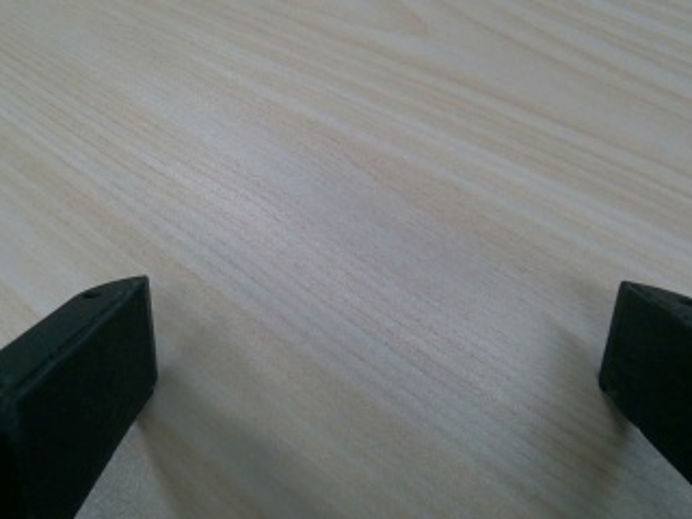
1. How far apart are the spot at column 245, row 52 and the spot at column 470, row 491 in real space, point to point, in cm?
Roughly 13.0 cm.
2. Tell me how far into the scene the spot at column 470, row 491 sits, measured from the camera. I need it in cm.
About 9.0 cm from the camera.
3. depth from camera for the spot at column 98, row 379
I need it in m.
About 0.064 m from the camera.
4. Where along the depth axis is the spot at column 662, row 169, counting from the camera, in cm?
12.3 cm or so.
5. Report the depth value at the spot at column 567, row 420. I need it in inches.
Its depth is about 3.8 in.
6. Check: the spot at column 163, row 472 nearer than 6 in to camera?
yes
